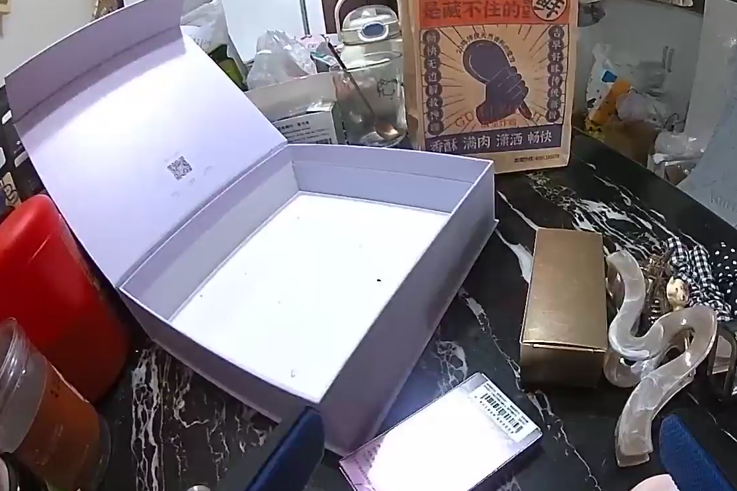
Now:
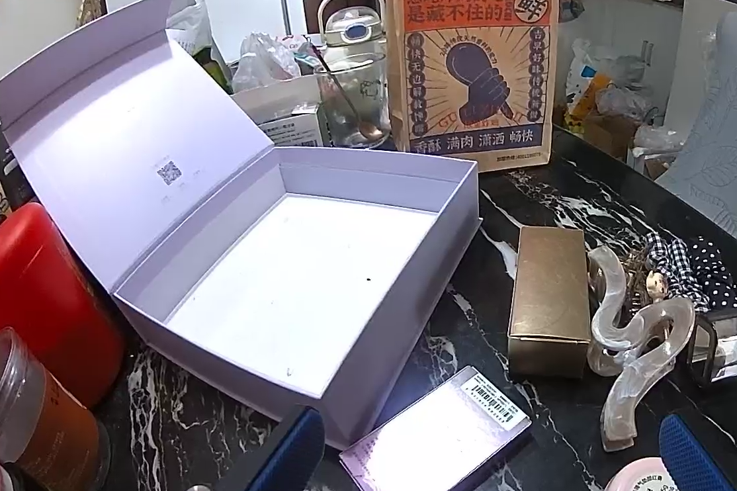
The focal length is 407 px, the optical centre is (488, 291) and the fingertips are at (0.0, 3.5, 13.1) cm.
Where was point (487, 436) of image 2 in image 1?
[495, 447]
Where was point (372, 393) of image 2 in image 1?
[376, 398]
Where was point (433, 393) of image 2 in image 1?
[441, 400]
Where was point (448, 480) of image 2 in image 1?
out of view
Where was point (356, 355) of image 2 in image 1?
[360, 356]
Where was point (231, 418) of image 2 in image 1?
[233, 418]
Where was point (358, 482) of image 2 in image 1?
out of view
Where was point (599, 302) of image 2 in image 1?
[617, 308]
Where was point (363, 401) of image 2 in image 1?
[367, 405]
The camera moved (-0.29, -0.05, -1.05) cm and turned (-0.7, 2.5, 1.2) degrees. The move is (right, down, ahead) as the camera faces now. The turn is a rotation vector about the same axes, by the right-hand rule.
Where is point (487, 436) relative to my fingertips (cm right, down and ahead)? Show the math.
Match in image 1: (495, 447)
Lens distortion: small
Corrected for the turn = (495, 447) rotated by (0.7, -2.5, -1.2) degrees = (480, 441)
Disparity in x = 480 - 487 = -7 px, too small to triangulate
Depth ≈ 19.4 cm
Right of the camera ≈ -0.1 cm
Down from the camera ≈ 7.3 cm
Offset = (right, down, depth) - fingertips = (-0.1, 7.3, 19.4) - (0.0, 3.5, 13.1) = (-0.1, 3.8, 6.3) cm
Between the fingers? no
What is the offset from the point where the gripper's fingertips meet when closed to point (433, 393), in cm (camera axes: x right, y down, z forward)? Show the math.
Match in image 1: (441, 400)
Lens distortion: small
Corrected for the turn = (441, 400) rotated by (0.7, -2.5, -1.2) degrees = (425, 396)
Disparity in x = 425 - 433 = -8 px, too small to triangulate
Depth ≈ 21.2 cm
Right of the camera ≈ -2.9 cm
Down from the camera ≈ 5.5 cm
Offset = (right, down, depth) - fingertips = (-2.9, 5.5, 21.2) - (0.0, 3.5, 13.1) = (-2.9, 2.0, 8.1) cm
Between the fingers? no
